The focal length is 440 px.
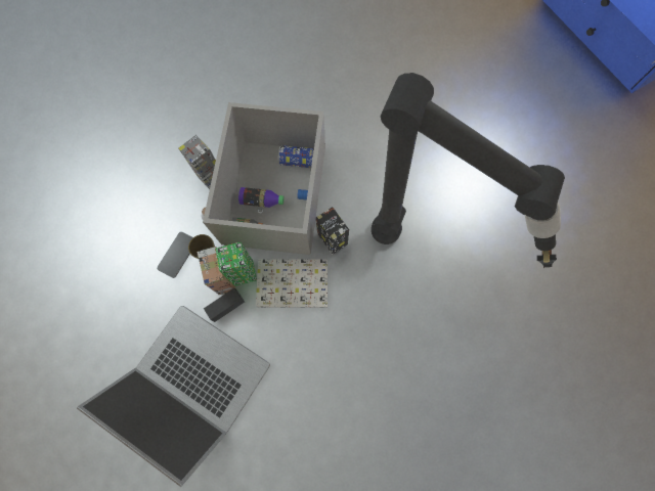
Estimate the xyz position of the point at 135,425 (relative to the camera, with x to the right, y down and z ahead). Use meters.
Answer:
(-0.513, 0.480, 1.172)

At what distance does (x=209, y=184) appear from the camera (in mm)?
1492

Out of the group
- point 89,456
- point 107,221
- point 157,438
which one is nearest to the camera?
point 157,438

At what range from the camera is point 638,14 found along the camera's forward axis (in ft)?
4.193

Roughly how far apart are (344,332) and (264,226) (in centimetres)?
42.1

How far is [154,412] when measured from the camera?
48.41 inches

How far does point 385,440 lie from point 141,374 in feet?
2.470

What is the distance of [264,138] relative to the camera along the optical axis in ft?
5.005

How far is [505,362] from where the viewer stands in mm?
1339

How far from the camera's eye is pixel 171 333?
4.483 feet

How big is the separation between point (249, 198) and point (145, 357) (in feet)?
1.935

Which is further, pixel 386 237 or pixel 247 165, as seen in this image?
pixel 247 165

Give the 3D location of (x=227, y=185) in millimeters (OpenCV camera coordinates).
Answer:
(-321, -192, 1410)

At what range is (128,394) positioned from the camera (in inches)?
48.99

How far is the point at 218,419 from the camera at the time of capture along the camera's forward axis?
1.292 metres

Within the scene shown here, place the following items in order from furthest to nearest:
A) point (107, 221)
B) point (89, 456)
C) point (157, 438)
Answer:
point (107, 221)
point (89, 456)
point (157, 438)

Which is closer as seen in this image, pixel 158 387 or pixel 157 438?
pixel 157 438

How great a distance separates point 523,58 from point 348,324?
1.204 metres

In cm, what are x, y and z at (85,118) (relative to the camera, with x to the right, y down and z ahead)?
(-88.9, -46.8, 161.1)

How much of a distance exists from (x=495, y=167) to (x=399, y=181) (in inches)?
10.16

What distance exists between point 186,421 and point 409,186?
1.019 metres

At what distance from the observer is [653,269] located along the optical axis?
1.416 meters
